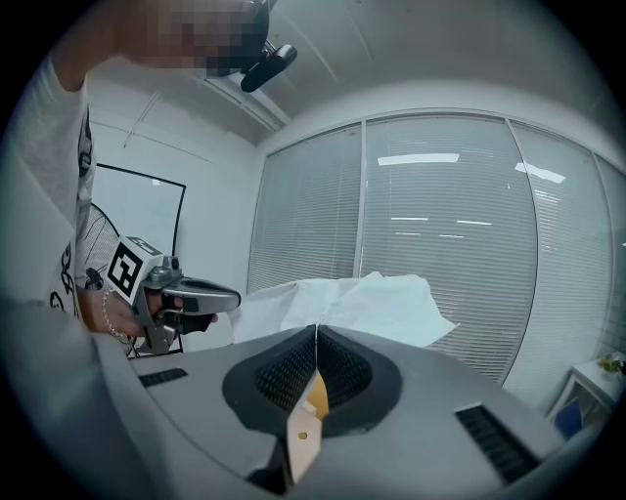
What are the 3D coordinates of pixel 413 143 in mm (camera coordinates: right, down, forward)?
(667, -734, 746)

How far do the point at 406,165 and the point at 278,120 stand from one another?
1537mm

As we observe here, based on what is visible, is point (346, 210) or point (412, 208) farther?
point (346, 210)

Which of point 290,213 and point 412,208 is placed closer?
point 412,208

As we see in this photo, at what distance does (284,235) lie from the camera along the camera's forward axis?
1259mm

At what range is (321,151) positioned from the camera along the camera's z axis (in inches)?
44.42

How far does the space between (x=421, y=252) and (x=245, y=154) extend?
2055 millimetres

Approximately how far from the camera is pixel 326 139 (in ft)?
3.649

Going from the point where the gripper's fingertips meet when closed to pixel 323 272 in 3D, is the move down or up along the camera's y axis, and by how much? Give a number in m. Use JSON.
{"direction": "down", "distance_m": 0.094}

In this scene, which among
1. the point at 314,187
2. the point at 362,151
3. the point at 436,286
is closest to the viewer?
the point at 436,286

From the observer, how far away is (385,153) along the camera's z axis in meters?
0.847

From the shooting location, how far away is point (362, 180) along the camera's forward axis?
92.5 cm

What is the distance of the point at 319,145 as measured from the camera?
1.143m

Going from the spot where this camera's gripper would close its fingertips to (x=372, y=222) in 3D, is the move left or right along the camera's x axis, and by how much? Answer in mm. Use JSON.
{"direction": "right", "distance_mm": 373}

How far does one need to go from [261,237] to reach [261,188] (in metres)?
0.558

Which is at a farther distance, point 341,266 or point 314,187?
point 314,187

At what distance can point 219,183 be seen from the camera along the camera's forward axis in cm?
134.5

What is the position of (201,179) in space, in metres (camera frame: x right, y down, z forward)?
(-1.132, -0.735, 1.184)

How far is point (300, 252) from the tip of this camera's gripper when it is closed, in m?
1.050

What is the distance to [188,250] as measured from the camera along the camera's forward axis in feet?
3.795

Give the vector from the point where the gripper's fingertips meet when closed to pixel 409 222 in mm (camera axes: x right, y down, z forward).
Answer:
(563, -228, 659)

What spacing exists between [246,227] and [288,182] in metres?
0.673

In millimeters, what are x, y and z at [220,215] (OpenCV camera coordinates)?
(-992, -393, 1399)

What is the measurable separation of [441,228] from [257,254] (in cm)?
149.5

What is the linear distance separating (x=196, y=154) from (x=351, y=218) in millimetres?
1633

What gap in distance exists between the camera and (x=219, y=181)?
1345 mm

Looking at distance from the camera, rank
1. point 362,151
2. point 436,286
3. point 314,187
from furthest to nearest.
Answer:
point 314,187, point 362,151, point 436,286
